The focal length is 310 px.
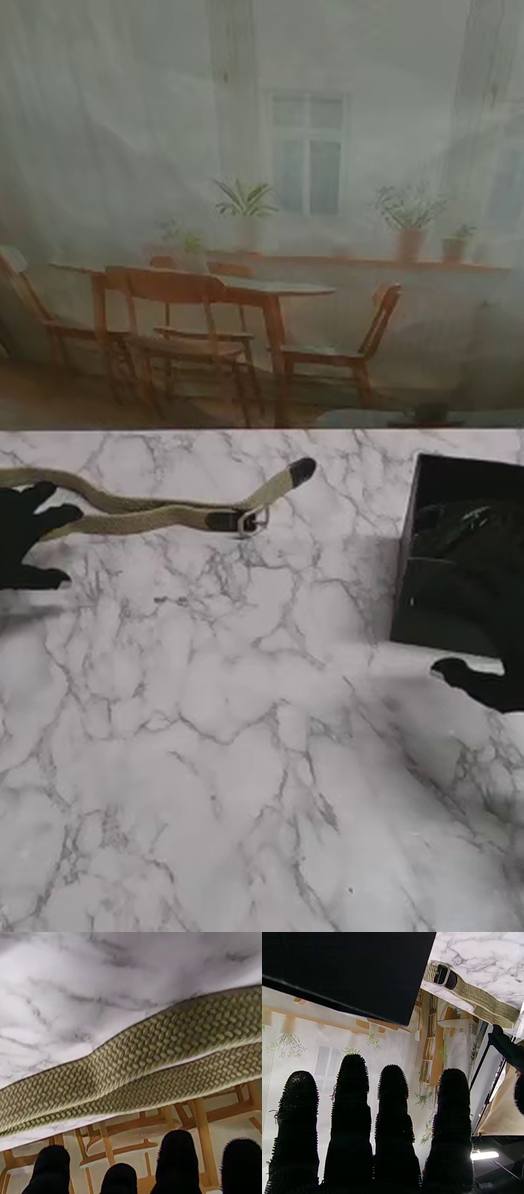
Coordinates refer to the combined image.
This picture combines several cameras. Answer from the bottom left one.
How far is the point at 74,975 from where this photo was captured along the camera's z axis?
0.14m

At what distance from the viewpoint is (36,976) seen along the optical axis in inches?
5.41

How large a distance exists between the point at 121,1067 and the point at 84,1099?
37mm

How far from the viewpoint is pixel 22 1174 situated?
60.0 cm

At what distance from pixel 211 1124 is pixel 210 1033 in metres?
0.43

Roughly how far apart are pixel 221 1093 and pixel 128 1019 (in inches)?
17.69

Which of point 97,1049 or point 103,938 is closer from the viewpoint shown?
point 103,938

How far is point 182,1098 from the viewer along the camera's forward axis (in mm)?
256

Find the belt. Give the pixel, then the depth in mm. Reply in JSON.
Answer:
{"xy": [183, 1051], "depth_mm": 182}

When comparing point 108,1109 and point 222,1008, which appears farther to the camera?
point 108,1109

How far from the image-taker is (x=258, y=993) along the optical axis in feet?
0.61

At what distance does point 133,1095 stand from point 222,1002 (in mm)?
100

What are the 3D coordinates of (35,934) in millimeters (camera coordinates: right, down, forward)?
(-37, -49, 117)

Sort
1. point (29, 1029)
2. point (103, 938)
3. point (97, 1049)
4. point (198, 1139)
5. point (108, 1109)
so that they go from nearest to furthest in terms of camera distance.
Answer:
point (103, 938) < point (29, 1029) < point (97, 1049) < point (108, 1109) < point (198, 1139)

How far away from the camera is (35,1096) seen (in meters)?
0.22

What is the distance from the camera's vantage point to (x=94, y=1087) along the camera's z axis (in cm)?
20.9

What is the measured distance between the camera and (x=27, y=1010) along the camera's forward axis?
0.515 feet

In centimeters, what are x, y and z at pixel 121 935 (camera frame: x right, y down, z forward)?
(-0.4, -5.2, 13.0)
